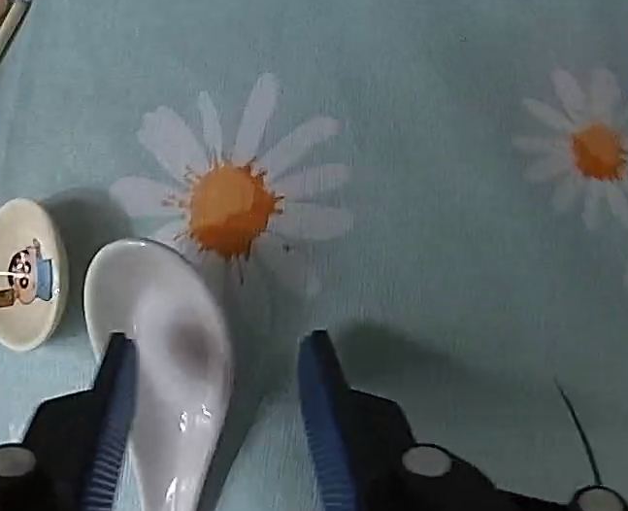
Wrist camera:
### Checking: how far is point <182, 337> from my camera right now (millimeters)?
131 mm

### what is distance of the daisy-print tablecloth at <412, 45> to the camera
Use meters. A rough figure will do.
0.14 m

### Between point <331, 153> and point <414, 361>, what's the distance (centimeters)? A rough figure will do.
5 cm

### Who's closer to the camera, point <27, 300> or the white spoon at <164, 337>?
the white spoon at <164, 337>

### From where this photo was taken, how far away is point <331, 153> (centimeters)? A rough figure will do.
14 cm

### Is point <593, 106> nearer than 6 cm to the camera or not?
no

